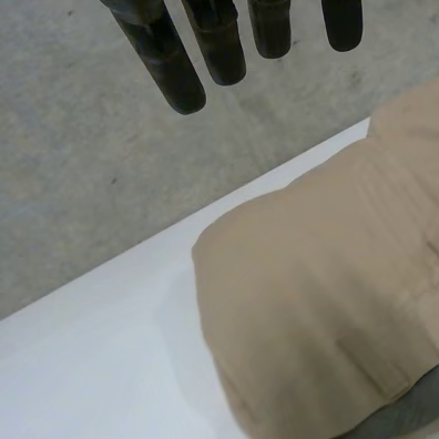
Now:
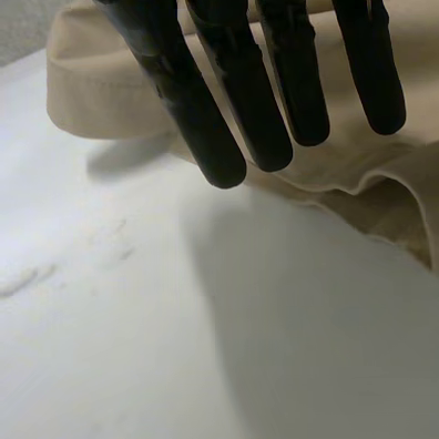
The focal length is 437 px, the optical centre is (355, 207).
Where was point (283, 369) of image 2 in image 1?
out of view
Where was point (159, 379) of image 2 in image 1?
out of view
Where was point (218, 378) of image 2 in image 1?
out of view
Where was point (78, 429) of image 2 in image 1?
out of view
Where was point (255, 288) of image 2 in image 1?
out of view
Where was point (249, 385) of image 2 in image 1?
out of view
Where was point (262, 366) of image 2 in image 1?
out of view
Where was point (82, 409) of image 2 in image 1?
out of view
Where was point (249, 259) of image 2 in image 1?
out of view
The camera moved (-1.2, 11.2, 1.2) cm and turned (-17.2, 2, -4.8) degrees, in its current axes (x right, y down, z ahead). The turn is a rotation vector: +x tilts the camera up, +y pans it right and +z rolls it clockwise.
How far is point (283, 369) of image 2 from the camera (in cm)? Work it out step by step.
Match in image 1: out of view, so can't triangulate
Depth by eye: about 11.8 cm
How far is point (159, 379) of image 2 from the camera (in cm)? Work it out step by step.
Match in image 1: out of view, so can't triangulate
Depth by eye: about 12.9 cm
